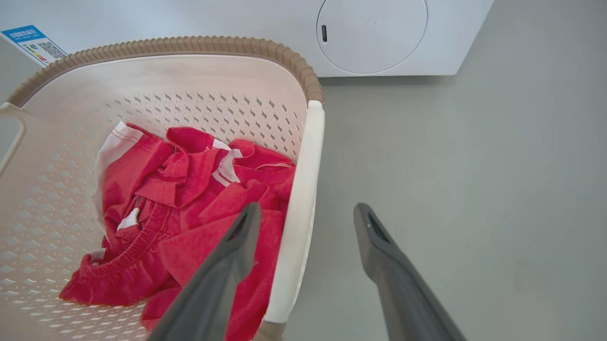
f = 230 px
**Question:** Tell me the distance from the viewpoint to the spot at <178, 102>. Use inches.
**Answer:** 7.9 inches

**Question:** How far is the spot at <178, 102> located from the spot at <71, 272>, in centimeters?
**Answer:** 17.8 centimeters

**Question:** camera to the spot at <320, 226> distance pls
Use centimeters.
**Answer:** 24.2 centimeters

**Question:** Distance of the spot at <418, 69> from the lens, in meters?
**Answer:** 0.233 meters

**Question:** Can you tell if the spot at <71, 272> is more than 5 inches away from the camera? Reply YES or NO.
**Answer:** YES

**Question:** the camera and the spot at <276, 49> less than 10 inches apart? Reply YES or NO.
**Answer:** YES

